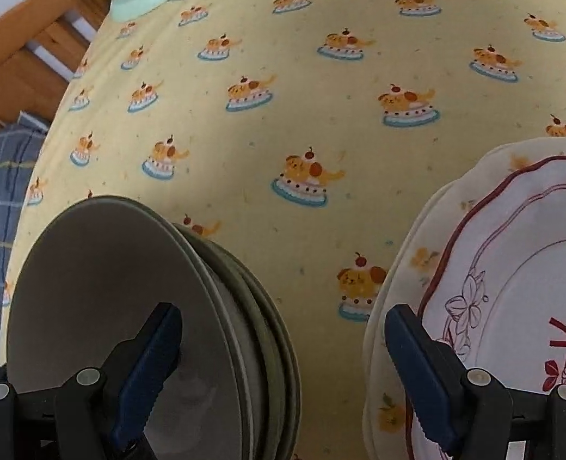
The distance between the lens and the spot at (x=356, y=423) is 14.9 cm.
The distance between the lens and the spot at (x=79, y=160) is 28.1 cm.
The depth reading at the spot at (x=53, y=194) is 28.1 cm.
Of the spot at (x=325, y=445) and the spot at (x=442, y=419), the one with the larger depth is the spot at (x=325, y=445).
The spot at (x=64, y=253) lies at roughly 12.3 cm from the camera.
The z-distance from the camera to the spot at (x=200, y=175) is 22.6 cm.
